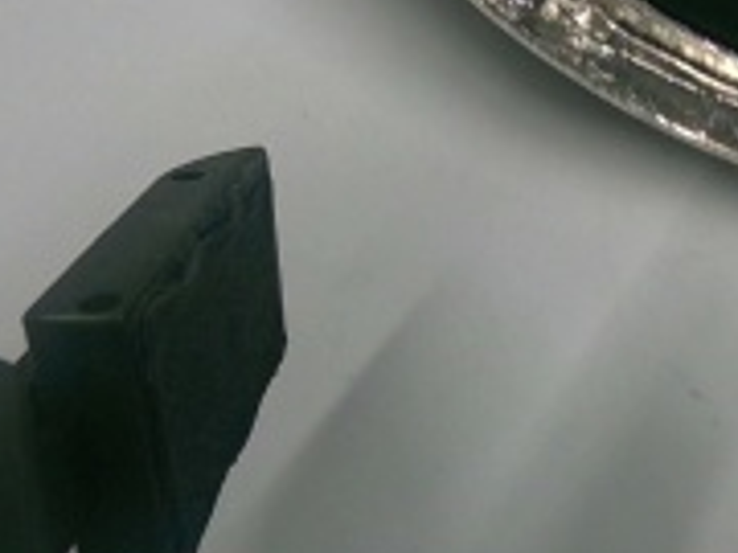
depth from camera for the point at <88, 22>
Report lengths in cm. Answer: around 15.8 centimetres
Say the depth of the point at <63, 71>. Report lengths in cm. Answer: around 15.3 centimetres
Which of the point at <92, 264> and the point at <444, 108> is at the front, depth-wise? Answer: the point at <92, 264>
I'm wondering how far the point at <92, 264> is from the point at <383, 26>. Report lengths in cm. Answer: around 9.2 centimetres
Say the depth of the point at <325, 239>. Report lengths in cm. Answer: around 13.6 centimetres
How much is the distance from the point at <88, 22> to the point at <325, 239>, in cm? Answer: around 6.0 centimetres
